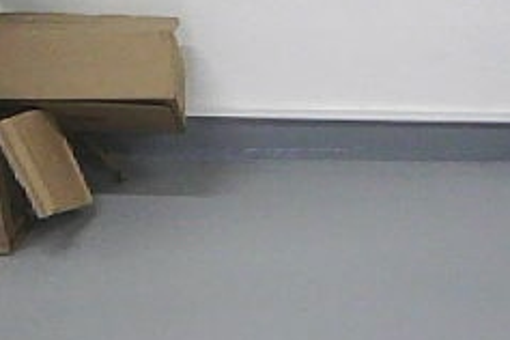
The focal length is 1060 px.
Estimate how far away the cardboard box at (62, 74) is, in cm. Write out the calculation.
Actual size ~ 24.3 cm
Edges: (62, 123), (64, 16)
Apparent size = sqrt((64 - 62)**2 + (123 - 16)**2) = 107 px
Distance = focal length * actual size / apparent size = 1060 * 24.3 / 107 = 240.7 cm
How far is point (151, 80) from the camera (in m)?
2.296
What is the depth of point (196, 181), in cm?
259.2
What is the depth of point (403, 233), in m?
2.361
